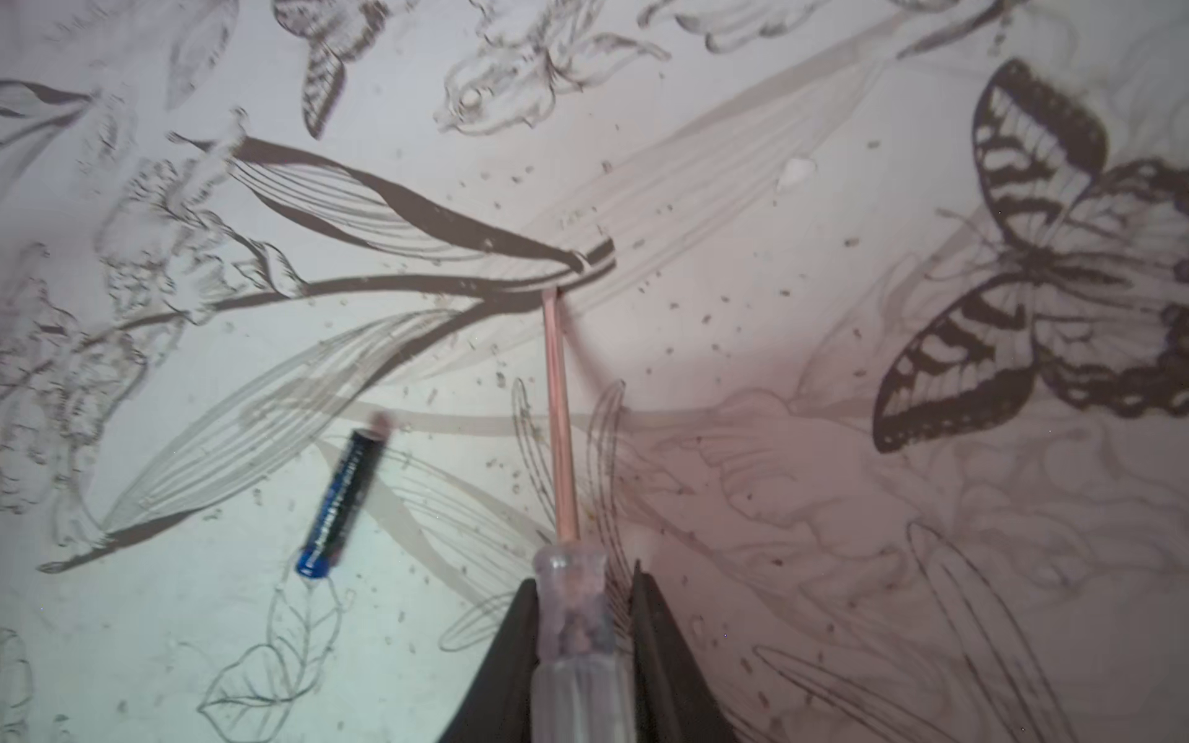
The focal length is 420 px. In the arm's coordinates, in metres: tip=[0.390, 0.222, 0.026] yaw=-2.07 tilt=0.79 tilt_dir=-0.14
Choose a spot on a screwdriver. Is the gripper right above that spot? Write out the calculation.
Screwdriver: pixel (579, 703)
Going straight down, the gripper lands at: (579, 601)
Gap right in the picture ≈ 0.005 m
Gap up in the picture ≈ -0.015 m
Picture right, in the arm's axes = (cos(yaw), sin(yaw)) = (cos(-2.07), sin(-2.07)) = (-0.479, -0.878)
Picture up, in the arm's axes = (-sin(yaw), cos(yaw)) = (0.878, -0.479)
Move = gap right × picture right + gap up × picture up = 0.005 × (-0.479, -0.878) + (-0.015) × (0.878, -0.479) = (-0.016, 0.003) m
New position = tip + move = (0.390, 0.222) + (-0.016, 0.003) = (0.374, 0.225) m
Distance to move = √((-0.016)² + 0.003²) = 0.016 m
Lined up (within 0.02 m)? 0.016 < 0.02, so yes
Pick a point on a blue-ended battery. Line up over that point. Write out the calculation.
Blue-ended battery: pixel (365, 447)
Going straight down, the gripper lands at: (579, 601)
Gap right in the picture ≈ -0.070 m
Gap up in the picture ≈ 0.034 m
Picture right, in the arm's axes = (cos(yaw), sin(yaw)) = (cos(-2.07), sin(-2.07)) = (-0.479, -0.878)
Picture up, in the arm's axes = (-sin(yaw), cos(yaw)) = (0.878, -0.479)
Move = gap right × picture right + gap up × picture up = -0.070 × (-0.479, -0.878) + 0.034 × (0.878, -0.479) = (0.063, 0.045) m
New position = tip + move = (0.390, 0.222) + (0.063, 0.045) = (0.453, 0.267) m
Distance to move = √(0.063² + 0.045²) = 0.077 m
Lined up before moving (within 0.02 m)? 0.077 ≥ 0.02, so no
